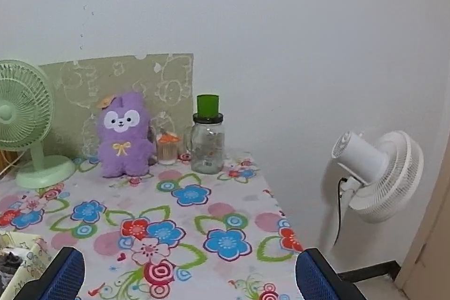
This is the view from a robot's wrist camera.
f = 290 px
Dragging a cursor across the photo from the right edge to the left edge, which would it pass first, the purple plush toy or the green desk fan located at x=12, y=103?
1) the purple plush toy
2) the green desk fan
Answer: 1
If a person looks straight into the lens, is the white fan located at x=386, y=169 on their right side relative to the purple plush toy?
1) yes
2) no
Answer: 2
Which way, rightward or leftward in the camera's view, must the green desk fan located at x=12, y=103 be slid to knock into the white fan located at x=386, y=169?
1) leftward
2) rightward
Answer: 2
